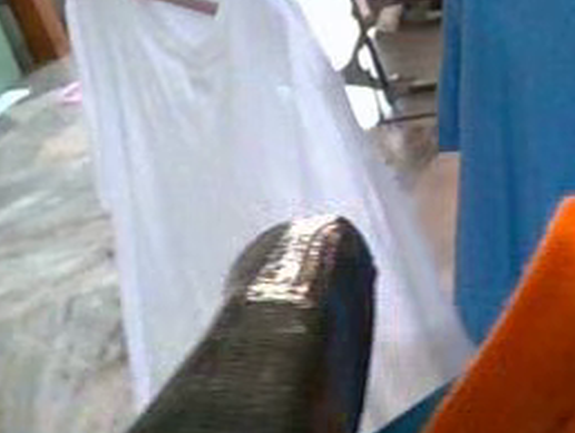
### Which one is farther, camera-wise: the spot at (232, 99) or the spot at (99, 85)? Tell me briefly.
The spot at (99, 85) lies farther out.

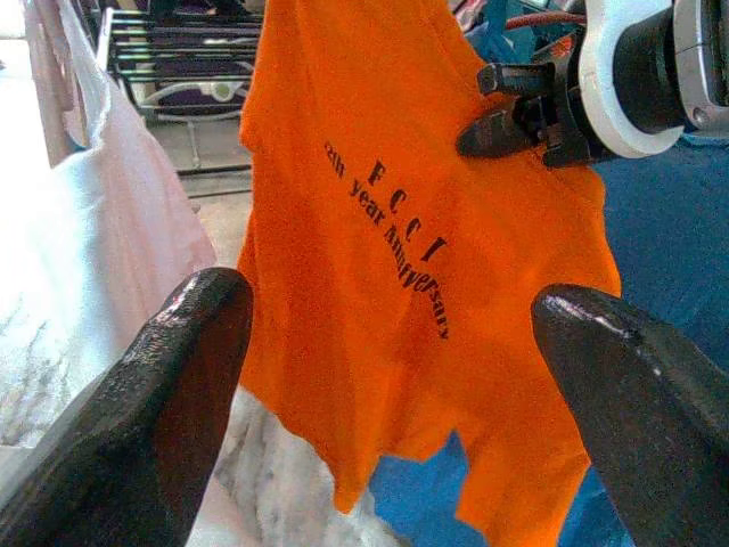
### Which one is farther, camera-wise: the spot at (18, 296) or the spot at (519, 256)? Tell me briefly.
The spot at (18, 296) lies farther out.

